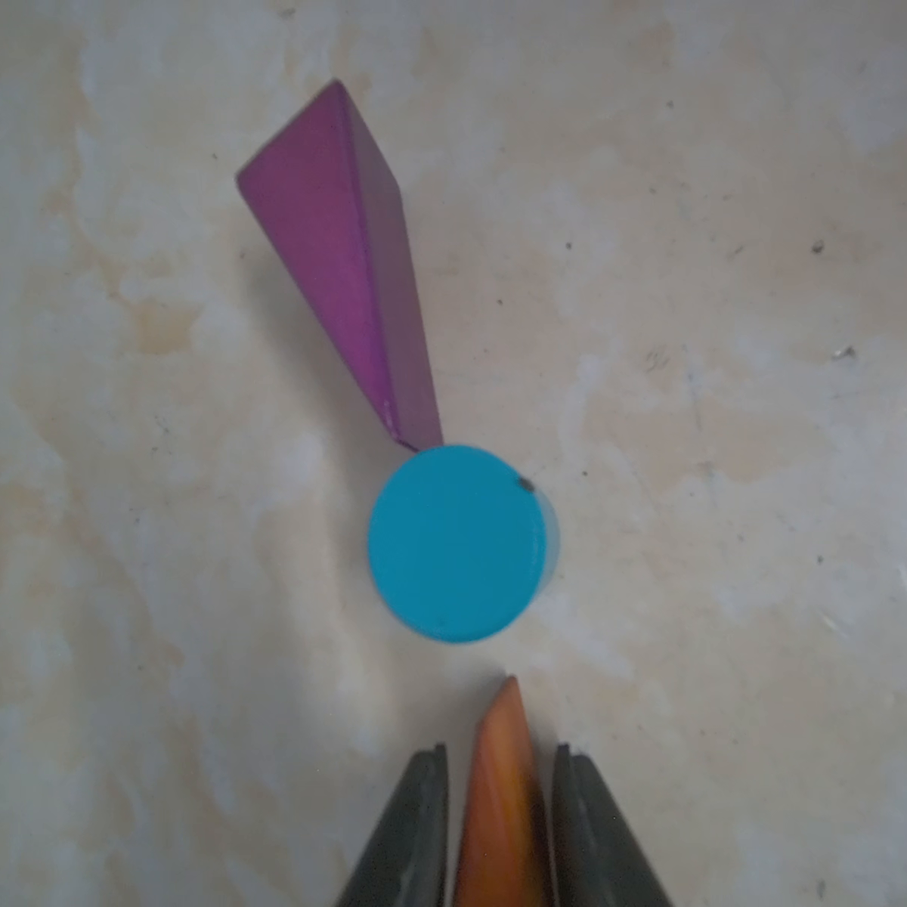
Taking the top-left corner as the origin, which would have the minimum y pixel coordinate, the upright blue cylinder at (454, 541) or the purple wedge? Answer: The purple wedge.
Trimming the image from the top edge downward, which of the purple wedge or the upright blue cylinder at (454, 541) stays visible longer? Answer: The upright blue cylinder.
